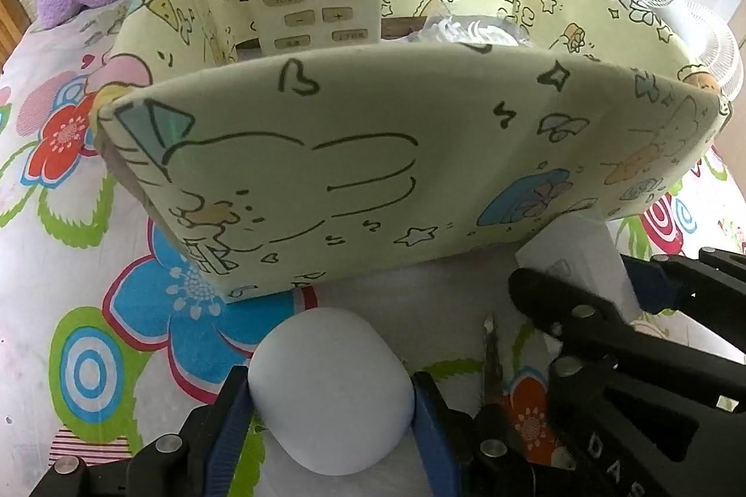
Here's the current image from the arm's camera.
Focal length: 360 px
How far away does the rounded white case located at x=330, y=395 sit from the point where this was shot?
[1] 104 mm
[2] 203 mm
1
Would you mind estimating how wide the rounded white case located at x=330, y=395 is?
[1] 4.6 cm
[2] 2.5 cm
1
